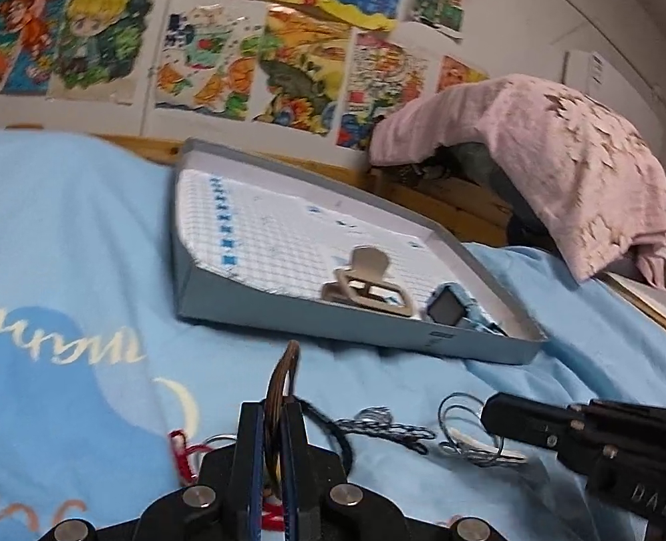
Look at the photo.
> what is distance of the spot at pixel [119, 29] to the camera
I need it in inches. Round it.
roughly 33 in
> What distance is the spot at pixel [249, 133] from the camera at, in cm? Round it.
roughly 109 cm
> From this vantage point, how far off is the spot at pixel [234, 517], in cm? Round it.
roughly 6 cm
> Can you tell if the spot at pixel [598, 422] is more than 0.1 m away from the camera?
yes
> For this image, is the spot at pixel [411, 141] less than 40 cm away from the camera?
no
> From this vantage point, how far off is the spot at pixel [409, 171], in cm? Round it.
roughly 105 cm
